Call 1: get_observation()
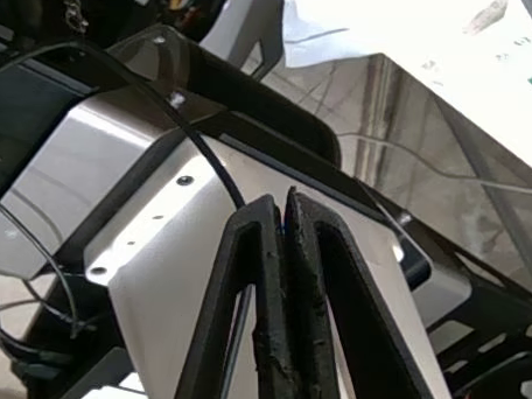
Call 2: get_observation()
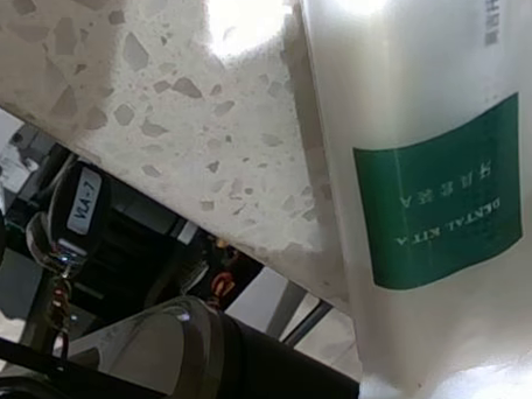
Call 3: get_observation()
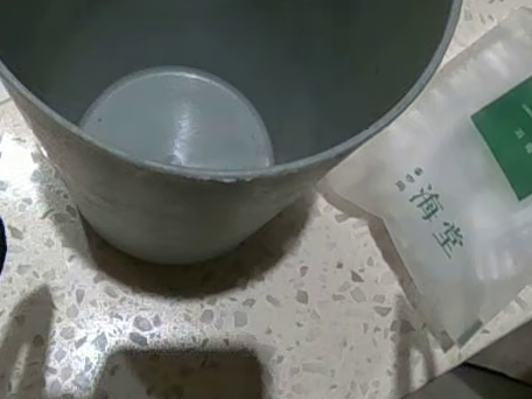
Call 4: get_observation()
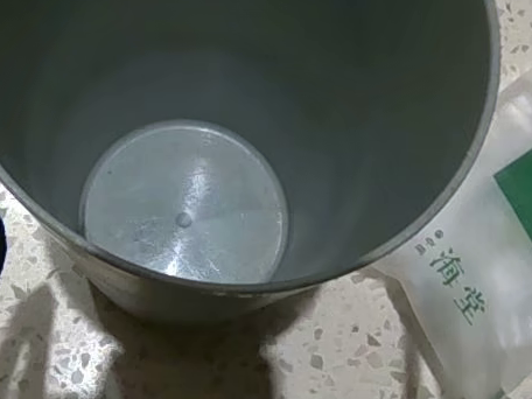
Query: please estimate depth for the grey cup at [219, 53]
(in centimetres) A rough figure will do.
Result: 18
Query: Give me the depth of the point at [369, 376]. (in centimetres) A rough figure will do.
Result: 21
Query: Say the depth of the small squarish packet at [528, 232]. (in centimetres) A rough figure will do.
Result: 21
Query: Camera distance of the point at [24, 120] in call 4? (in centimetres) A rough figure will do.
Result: 14
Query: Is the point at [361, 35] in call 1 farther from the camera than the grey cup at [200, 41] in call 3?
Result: yes
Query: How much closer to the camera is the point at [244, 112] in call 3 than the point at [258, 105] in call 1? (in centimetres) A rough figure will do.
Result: 34
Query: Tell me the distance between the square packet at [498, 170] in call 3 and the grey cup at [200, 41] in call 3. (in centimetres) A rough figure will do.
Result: 9
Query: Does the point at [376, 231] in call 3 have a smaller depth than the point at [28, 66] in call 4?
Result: no
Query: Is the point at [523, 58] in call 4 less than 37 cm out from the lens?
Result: yes
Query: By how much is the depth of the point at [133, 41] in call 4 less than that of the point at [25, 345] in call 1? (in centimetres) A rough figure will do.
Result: 38
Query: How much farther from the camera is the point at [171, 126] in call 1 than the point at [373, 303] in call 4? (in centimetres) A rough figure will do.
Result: 22
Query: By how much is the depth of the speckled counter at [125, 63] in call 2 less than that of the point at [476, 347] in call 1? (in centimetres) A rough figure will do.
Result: 56
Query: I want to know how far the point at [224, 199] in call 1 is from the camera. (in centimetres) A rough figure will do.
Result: 45
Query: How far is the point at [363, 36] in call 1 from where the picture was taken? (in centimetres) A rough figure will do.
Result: 32
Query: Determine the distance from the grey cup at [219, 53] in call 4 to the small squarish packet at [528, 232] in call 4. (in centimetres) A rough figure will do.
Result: 10
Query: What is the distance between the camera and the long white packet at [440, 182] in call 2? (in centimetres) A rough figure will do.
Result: 12
